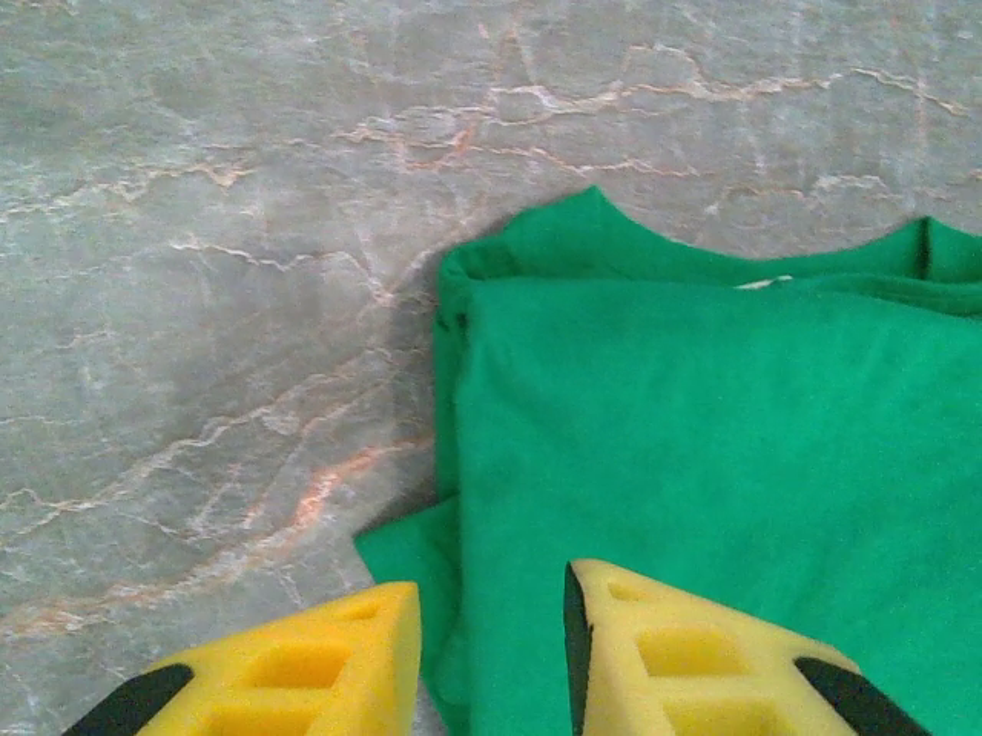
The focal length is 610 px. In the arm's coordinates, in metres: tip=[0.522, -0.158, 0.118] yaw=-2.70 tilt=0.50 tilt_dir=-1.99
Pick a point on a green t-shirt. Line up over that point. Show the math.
Green t-shirt: pixel (752, 433)
Spot straight below the gripper: (370, 445)
Offset right in the picture ≈ 0.109 m
Offset up in the picture ≈ 0.002 m
Picture right, in the arm's axes = (cos(yaw), sin(yaw)) = (cos(-2.70), sin(-2.70)) = (-0.904, -0.427)
Picture up, in the arm's axes = (-sin(yaw), cos(yaw)) = (0.427, -0.904)
Move = offset right × picture right + offset up × picture up = 0.109 × (-0.904, -0.427) + 0.002 × (0.427, -0.904) = (-0.098, -0.048) m
Target = tip + move = (0.522, -0.158) + (-0.098, -0.048) = (0.424, -0.206) m
Length of the move = √((-0.098)² + (-0.048)²) = 0.109 m
Lined up already (within 0.02 m)? 0.109 ≥ 0.02, so no
